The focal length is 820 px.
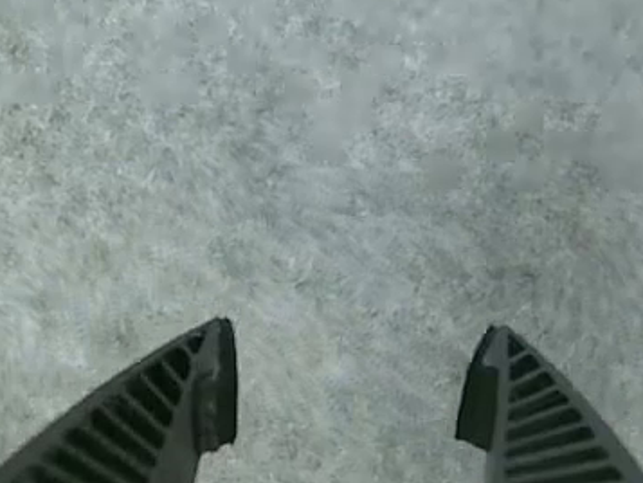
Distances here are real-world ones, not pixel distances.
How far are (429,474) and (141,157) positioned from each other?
0.158m

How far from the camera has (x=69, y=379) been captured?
28.0 centimetres

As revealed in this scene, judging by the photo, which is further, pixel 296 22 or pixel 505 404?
pixel 296 22

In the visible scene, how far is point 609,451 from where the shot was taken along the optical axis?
10.1 centimetres

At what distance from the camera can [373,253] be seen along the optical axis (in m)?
0.308

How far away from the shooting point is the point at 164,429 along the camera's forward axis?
108 millimetres

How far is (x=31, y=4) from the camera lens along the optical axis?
0.280 metres

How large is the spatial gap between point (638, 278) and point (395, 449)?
119mm

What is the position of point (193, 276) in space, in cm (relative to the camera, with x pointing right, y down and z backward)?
(-4.6, 1.3, -29.1)

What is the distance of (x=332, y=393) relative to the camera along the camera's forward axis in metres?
0.303

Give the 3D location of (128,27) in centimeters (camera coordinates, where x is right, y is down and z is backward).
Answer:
(-6.9, -7.6, -28.7)

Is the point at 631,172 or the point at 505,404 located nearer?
the point at 505,404

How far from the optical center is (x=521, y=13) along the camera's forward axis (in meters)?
0.324

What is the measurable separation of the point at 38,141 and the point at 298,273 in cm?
10.3

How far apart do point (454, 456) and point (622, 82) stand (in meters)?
0.162

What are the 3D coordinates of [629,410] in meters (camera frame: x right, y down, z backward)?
(0.120, 0.066, -0.332)

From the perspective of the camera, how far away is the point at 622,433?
331 mm

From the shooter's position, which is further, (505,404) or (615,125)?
(615,125)

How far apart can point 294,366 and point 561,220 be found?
119 mm

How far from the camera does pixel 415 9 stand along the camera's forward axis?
1.029ft
